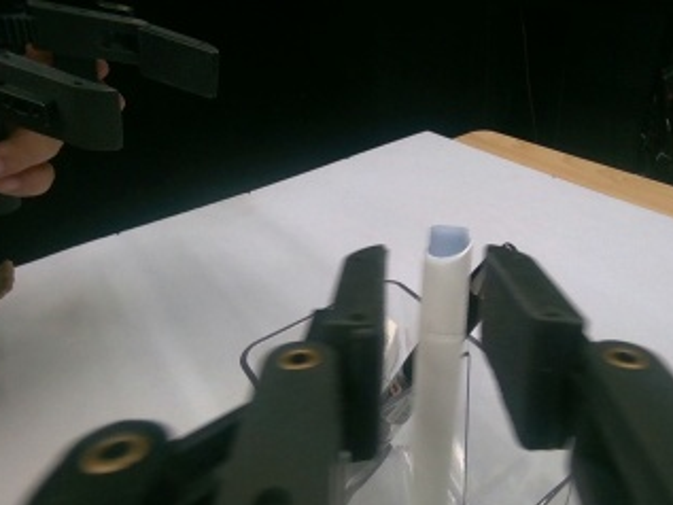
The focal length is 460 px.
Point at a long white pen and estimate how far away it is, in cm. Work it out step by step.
Position in the image: (440, 332)
Opposite edges: (414, 365), (458, 369)
Span in pixels = sqrt((458 - 414)**2 + (369 - 365)**2) = 44 px
True span ~ 1.1 cm
Depth = focal length * true span / span in pixels = 460 * 1.1 / 44 = 11.5 cm
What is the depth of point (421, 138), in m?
0.59
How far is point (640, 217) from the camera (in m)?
0.39
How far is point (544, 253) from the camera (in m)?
0.35
